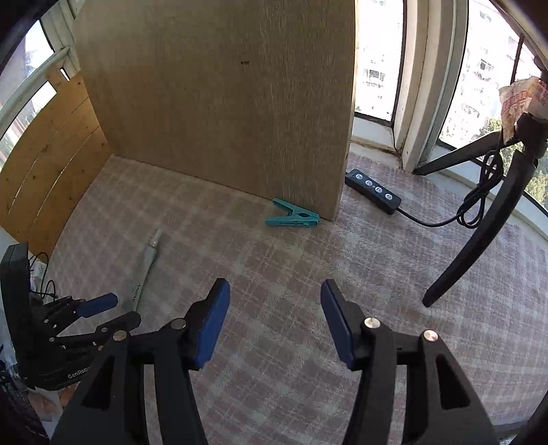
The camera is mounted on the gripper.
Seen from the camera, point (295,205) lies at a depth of 0.219 meters.
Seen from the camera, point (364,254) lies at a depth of 0.189 meters.
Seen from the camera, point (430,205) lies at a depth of 0.197 meters.
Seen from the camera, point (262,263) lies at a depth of 0.204 meters.
